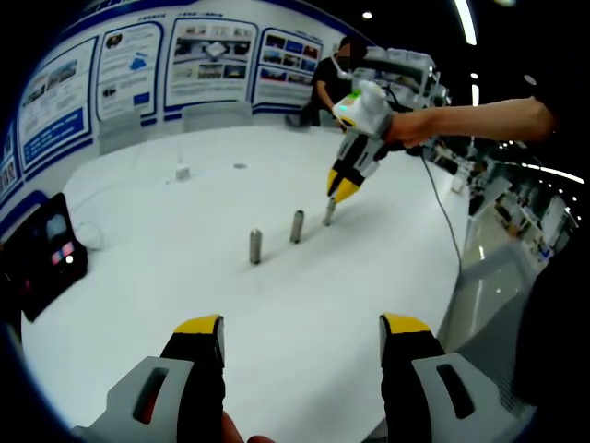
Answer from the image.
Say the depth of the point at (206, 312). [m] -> 0.195
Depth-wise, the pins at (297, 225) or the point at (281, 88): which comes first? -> pins at (297, 225)
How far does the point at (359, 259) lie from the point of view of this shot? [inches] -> 12.1
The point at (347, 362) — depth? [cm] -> 17.4
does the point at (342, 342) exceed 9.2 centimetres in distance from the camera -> yes
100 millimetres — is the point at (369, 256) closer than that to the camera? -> no
